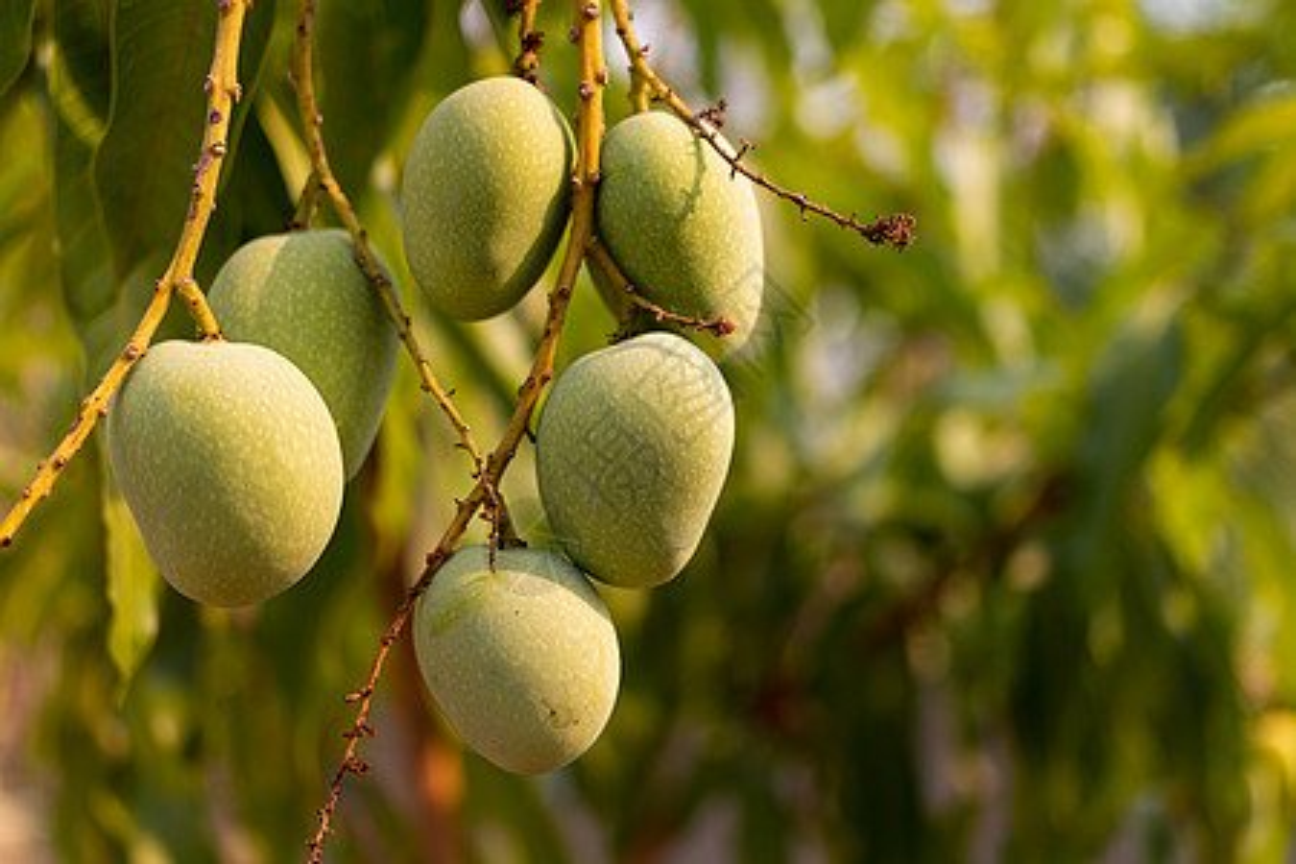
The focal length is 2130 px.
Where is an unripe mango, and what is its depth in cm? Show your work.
Location: (226, 468)
Opposite edges: (177, 344), (275, 594)
Size in the image = √((275 - 177)² + (594 - 344)²) = 269 px
Physical size ≈ 9.0 cm
Distance from the camera = focal length · physical size / size in the image = 2130 · 9.0 / 269 = 71.3 cm
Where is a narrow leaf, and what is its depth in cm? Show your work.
Location: (128, 588)
Opposite edges: (105, 462), (125, 695)
Size in the image = √((125 - 105)² + (695 - 462)²) = 234 px
Physical size ≈ 10.5 cm
Distance from the camera = focal length · physical size / size in the image = 2130 · 10.5 / 234 = 95.6 cm
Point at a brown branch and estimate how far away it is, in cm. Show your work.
Location: (652, 306)
Opposite edges: (588, 254), (727, 335)
Size in the image = √((727 - 588)² + (335 - 254)²) = 161 px
Physical size ≈ 5.8 cm
Distance from the camera = focal length · physical size / size in the image = 2130 · 5.8 / 161 = 76.7 cm
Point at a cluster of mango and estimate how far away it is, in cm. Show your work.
Location: (597, 424)
Opposite edges: (182, 591), (753, 211)
Size in the image = √((753 - 182)² + (591 - 211)²) = 686 px
Physical size ≈ 24.0 cm
Distance from the camera = focal length · physical size / size in the image = 2130 · 24.0 / 686 = 74.5 cm
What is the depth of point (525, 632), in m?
0.73
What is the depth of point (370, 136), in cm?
98.5
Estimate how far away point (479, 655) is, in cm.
73.2
